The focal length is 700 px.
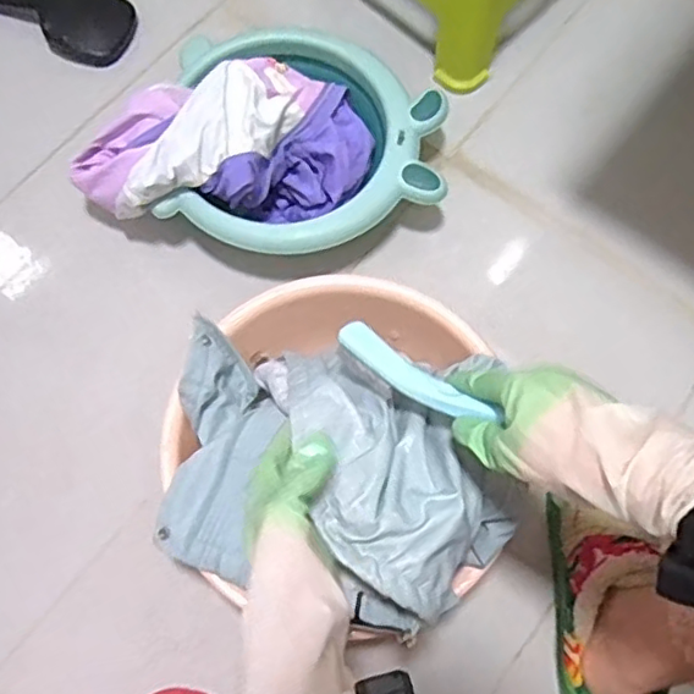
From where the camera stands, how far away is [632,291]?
844 mm

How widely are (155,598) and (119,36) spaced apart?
72.7 centimetres

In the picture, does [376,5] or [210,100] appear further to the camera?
[376,5]

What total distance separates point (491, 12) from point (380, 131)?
19.1 centimetres

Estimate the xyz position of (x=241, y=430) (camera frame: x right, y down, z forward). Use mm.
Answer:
(-101, 80, 669)

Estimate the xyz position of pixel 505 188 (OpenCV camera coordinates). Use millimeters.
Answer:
(200, -200, 889)

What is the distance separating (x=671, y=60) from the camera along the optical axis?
3.031ft

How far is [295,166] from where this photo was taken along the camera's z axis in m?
0.80

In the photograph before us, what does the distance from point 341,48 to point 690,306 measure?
1.684 feet

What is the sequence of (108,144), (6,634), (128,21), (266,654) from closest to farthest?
(266,654) < (6,634) < (108,144) < (128,21)

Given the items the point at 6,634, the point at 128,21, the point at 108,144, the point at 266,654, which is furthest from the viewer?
the point at 128,21

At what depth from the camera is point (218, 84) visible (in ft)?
2.46

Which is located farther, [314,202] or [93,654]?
[314,202]

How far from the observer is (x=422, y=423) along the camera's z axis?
1.908ft

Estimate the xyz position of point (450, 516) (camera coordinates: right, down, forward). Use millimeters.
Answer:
(78, 127, 530)

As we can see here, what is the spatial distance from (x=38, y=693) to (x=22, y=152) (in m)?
0.78

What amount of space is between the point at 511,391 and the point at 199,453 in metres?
0.32

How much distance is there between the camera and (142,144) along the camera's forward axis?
0.78 m

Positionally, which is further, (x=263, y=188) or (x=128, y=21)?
(x=128, y=21)

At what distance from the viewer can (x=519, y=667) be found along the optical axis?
2.327 feet

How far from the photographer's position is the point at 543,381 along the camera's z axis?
465mm

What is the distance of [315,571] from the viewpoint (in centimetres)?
45.6

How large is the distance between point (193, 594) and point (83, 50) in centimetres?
71.3
